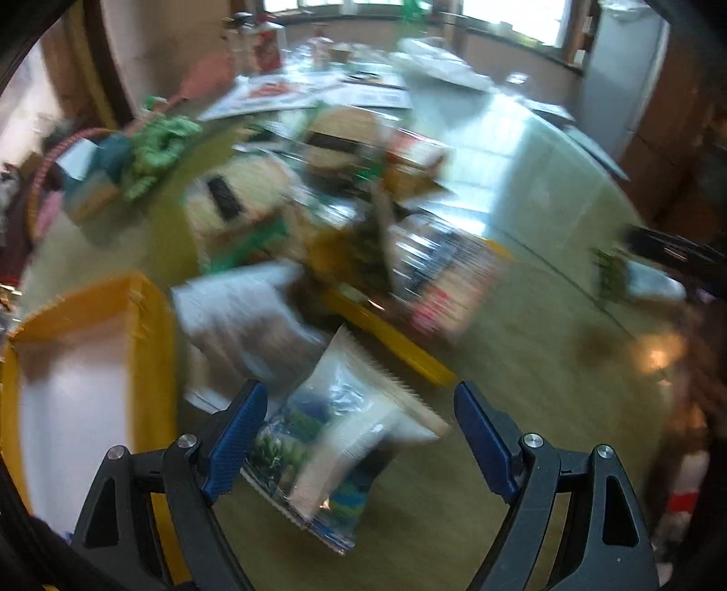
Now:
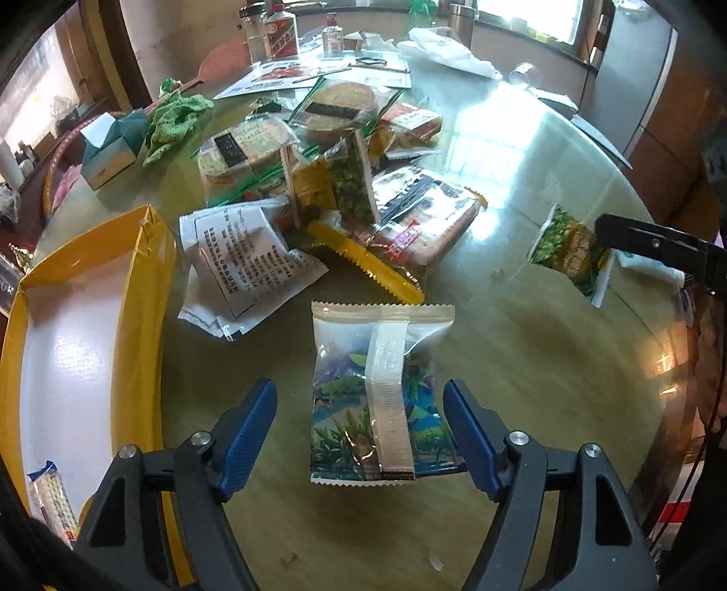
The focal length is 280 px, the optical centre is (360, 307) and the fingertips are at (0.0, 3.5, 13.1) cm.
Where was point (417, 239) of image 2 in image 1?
[443, 313]
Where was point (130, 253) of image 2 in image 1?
[122, 319]
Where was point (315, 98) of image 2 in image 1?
[313, 127]
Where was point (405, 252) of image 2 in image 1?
[432, 327]
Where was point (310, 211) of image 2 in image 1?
[324, 280]
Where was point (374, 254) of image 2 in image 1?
[395, 328]
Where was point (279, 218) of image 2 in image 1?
[292, 293]
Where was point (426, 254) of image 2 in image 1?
[456, 330]
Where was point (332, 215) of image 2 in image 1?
[349, 285]
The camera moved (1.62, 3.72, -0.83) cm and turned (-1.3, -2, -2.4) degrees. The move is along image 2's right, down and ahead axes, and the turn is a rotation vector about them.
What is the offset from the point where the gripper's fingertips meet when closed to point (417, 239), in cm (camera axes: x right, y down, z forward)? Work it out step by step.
In image 1: (443, 313)
Lens distortion: small
With the camera's turn undone = (443, 313) rotated by (1.3, 2, 2.4) degrees = (454, 310)
Shift in y = 310 − 239 = 71 px
Pixels from centre = 310 − 307 = 3 px
Depth = (focal length × move down − pixels from centre × move ahead) ÷ shift = (280 × 3.72 − 3 × (-0.83)) ÷ 71 = (1041.6 − (-2.49)) ÷ 71 = 1044.09 ÷ 71 = 14.7 cm
Right of the camera ≈ 3.1 cm
Down from the camera ≈ -3.7 cm
Offset = (right, down, depth) − fingertips = (3.1, -3.7, 14.7) − (0.0, 3.5, 13.1) = (3.1, -7.2, 1.6) cm
Would the fingertips close on that exact spot? no
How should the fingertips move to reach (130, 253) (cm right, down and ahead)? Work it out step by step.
In image 1: (122, 319)
Lens distortion: too large to triangulate
Depth ≈ 15.5 cm
Right of the camera ≈ -17.2 cm
Down from the camera ≈ -4.0 cm
Offset = (right, down, depth) − fingertips = (-17.2, -4.0, 15.5) − (0.0, 3.5, 13.1) = (-17.2, -7.5, 2.4) cm
Would the fingertips close on that exact spot? no
